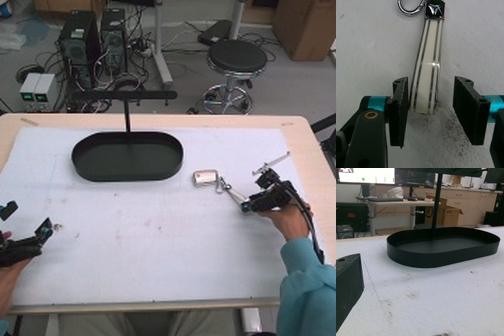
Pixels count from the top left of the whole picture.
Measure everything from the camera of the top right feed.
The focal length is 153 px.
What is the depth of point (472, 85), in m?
0.087
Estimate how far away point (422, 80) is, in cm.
10.1
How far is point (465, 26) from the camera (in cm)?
12.4
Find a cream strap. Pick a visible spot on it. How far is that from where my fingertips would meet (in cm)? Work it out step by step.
Where the fingertips would meet: at (427, 92), depth ~ 11.2 cm
Cream strap: at (426, 80), depth ~ 10.0 cm
Ahead = object depth - fingertip depth = 10.0 - 11.2 = -1.2 cm
Right of the fingertips ~ -0.2 cm
Down from the fingertips ~ -0.9 cm
Total distance = sqrt(ahead**2 + right**2 + down**2) = sqrt((-1.2)**2 + (-0.2)**2 + (-0.9)**2) = 1.5 cm
